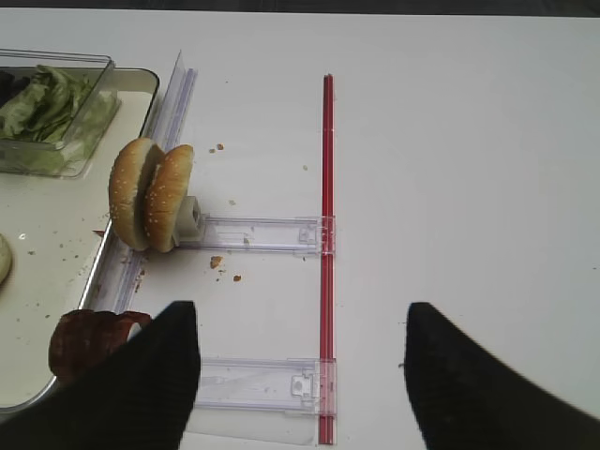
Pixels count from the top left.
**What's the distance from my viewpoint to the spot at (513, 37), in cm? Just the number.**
59.8

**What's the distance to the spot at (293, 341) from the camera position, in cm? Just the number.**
34.8

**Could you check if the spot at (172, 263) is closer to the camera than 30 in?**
Yes

